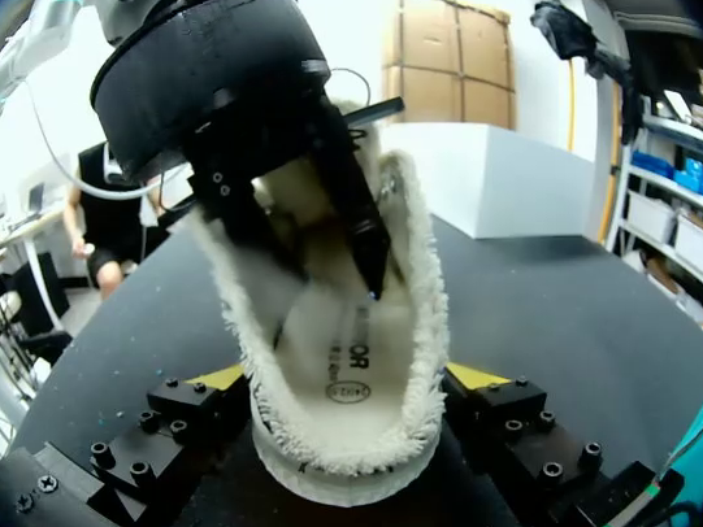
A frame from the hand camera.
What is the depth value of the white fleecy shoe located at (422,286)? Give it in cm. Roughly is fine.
10
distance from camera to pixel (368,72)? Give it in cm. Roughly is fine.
122
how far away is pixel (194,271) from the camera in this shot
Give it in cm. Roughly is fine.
23
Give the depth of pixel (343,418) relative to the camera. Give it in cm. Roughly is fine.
9
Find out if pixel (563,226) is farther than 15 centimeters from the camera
Yes.
